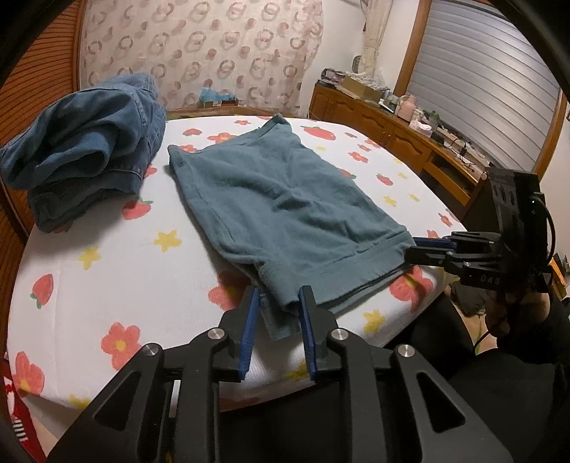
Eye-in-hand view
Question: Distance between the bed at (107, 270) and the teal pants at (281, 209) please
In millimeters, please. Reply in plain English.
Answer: The teal pants at (281, 209) lies at a distance from the bed at (107, 270) of about 168 millimeters.

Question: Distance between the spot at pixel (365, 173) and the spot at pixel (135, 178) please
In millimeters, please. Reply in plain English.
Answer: The spot at pixel (135, 178) lies at a distance from the spot at pixel (365, 173) of about 331 millimeters.

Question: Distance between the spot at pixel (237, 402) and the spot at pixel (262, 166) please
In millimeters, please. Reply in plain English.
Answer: The spot at pixel (262, 166) lies at a distance from the spot at pixel (237, 402) of about 242 millimeters.

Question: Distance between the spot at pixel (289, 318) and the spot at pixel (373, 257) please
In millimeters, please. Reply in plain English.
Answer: The spot at pixel (373, 257) lies at a distance from the spot at pixel (289, 318) of about 104 millimeters.

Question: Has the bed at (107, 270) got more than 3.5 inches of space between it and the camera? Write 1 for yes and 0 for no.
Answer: 1

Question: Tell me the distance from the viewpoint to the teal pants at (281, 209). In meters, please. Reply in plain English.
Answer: The camera sees the teal pants at (281, 209) at a depth of 0.212 meters.

